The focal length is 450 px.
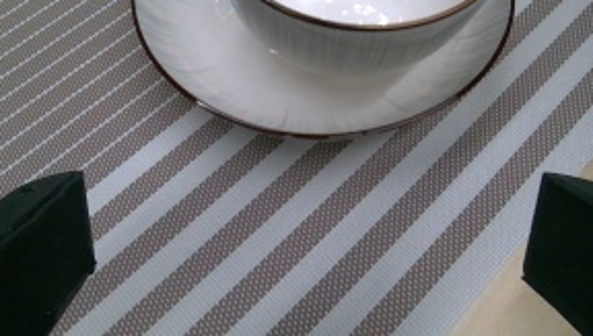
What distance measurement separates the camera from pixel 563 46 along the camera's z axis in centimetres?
23.8

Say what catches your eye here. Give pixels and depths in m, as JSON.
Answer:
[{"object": "mat", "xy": [326, 266], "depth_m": 0.188}]

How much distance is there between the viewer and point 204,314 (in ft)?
0.588

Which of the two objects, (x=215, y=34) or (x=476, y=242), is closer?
(x=476, y=242)

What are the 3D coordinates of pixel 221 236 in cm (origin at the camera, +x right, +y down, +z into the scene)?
(-3.3, 2.9, 19.3)

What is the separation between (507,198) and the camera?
0.202 metres

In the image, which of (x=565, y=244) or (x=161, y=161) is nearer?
(x=565, y=244)

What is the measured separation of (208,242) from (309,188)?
51 millimetres

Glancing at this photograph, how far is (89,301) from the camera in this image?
180 mm

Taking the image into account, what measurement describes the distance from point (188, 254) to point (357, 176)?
8.3cm

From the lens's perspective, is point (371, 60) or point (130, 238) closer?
point (371, 60)

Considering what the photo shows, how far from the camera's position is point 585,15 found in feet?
0.811

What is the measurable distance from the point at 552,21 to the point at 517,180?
0.099m

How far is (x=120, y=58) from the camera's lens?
23.2 cm

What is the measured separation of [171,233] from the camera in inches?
7.59

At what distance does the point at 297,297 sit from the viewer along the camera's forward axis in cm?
18.3

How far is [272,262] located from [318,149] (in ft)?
0.188

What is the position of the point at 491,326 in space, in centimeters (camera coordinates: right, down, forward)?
(7.6, 6.2, 18.0)
